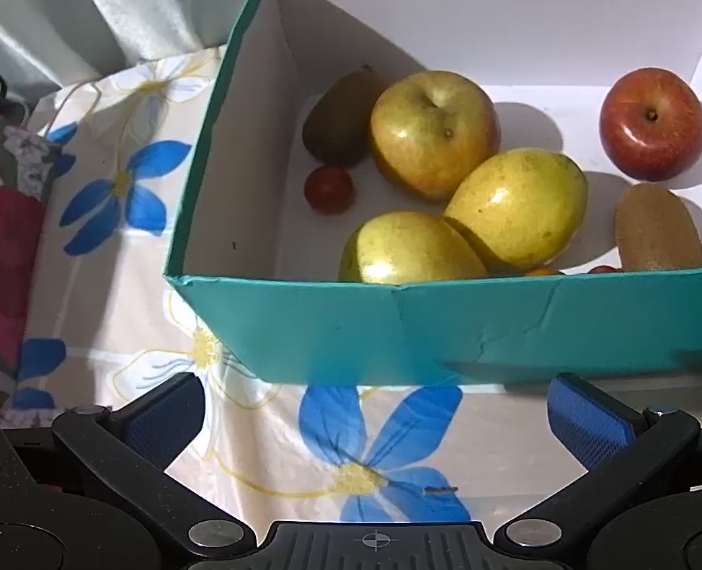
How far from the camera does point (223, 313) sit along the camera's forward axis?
0.621 ft

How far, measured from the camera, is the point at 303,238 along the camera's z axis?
0.302m

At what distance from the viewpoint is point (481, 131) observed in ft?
0.836

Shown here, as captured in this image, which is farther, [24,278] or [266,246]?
[24,278]

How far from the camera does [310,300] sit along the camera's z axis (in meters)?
0.172

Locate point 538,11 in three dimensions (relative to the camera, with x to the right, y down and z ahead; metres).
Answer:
(0.111, -0.162, 0.278)

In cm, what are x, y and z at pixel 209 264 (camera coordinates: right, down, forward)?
(-5.6, -0.8, 20.9)

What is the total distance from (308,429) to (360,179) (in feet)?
0.482

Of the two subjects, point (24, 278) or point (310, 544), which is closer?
point (310, 544)

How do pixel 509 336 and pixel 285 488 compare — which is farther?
pixel 285 488

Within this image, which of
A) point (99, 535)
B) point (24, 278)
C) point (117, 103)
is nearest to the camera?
point (99, 535)

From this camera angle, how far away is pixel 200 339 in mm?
276

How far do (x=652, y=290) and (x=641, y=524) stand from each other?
0.114 m

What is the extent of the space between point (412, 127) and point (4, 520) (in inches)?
9.45

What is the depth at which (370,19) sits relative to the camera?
0.298 meters

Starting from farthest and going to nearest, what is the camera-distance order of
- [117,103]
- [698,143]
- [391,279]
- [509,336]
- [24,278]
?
[117,103] > [24,278] > [698,143] > [391,279] > [509,336]

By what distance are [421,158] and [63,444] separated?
215 millimetres

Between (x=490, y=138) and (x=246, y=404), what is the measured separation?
0.591 ft

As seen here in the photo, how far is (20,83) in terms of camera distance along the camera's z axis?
404 millimetres

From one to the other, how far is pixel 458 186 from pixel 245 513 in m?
0.191

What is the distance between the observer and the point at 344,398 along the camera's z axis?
0.258 m

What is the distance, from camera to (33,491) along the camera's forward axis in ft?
0.214

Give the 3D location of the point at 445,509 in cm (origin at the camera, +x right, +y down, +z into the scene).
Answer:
(4.1, 10.1, 22.5)
